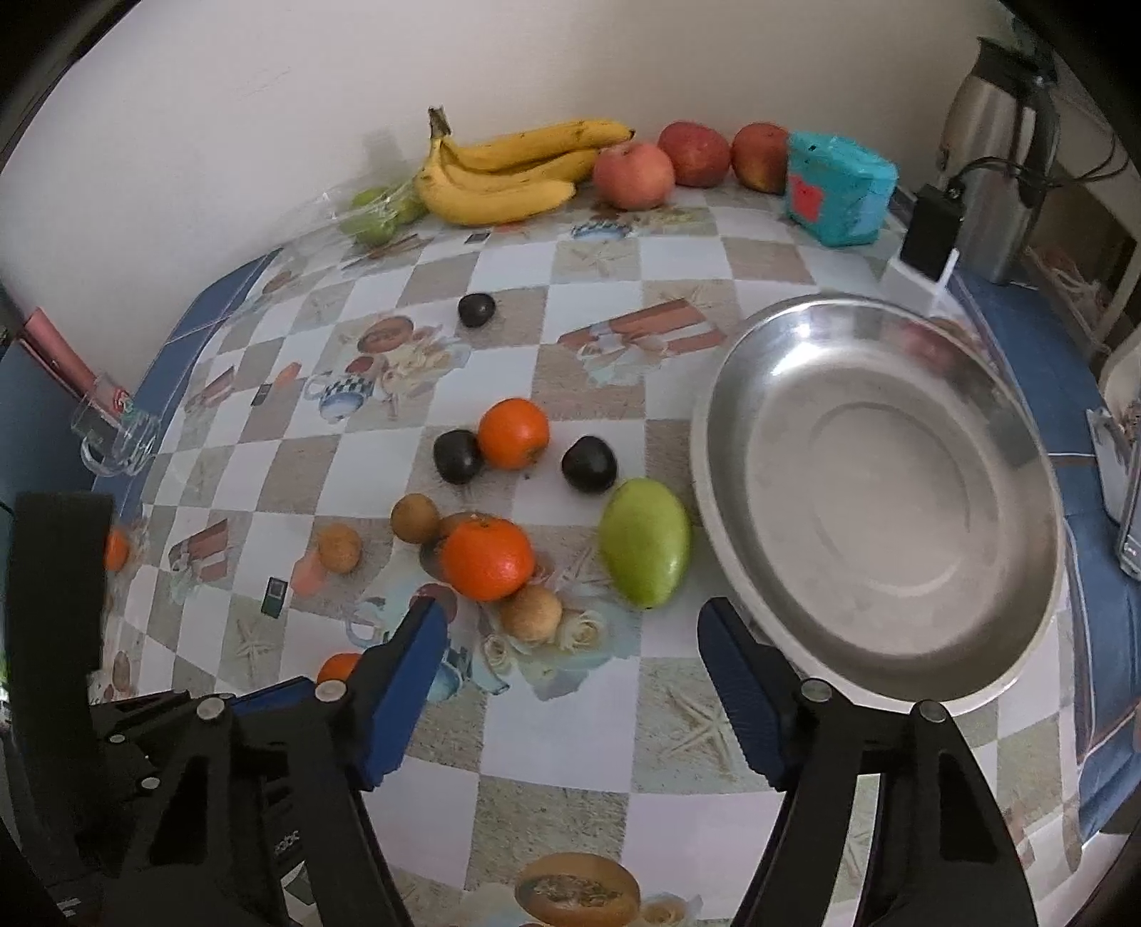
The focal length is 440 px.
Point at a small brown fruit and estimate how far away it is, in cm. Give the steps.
Pixel: (413, 516)
Opposite edges: (415, 493), (415, 543)
Size in pixels = 543 - 493 = 50 px
Physical size: about 2.5 cm
Depth = focal length * physical size / size in pixels = 440 * 2.5 / 50 = 22.0 cm
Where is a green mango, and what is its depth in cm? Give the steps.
Pixel: (643, 529)
Opposite edges: (644, 478), (644, 607)
Size in pixels = 607 - 478 = 129 px
Physical size: about 5.2 cm
Depth = focal length * physical size / size in pixels = 440 * 5.2 / 129 = 17.7 cm
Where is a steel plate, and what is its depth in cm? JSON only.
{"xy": [877, 497], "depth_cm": 18.5}
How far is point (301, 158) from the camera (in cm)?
37.8
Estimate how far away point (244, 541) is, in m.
0.244
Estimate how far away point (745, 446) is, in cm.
20.7
